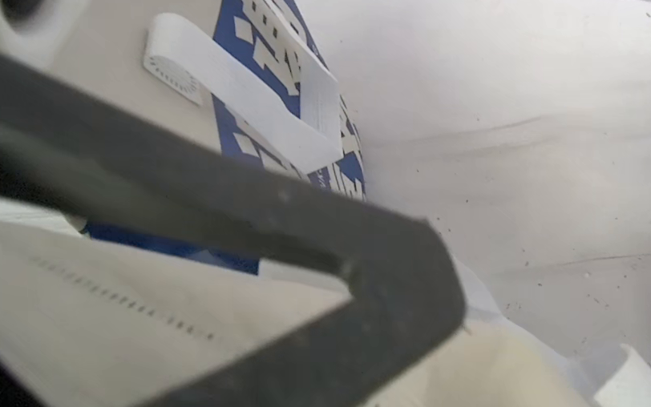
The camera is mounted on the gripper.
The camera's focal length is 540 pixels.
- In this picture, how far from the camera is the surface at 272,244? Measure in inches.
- Close to 2.6 inches.
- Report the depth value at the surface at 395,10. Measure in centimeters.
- It's about 54.7 centimeters away.
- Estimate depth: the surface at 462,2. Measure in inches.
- Estimated at 20.8 inches.
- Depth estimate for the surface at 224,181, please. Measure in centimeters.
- Approximately 6.6 centimeters.
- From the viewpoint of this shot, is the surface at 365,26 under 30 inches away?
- yes
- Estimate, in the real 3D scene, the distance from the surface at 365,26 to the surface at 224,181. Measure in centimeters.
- Around 50.8 centimeters, point to point.
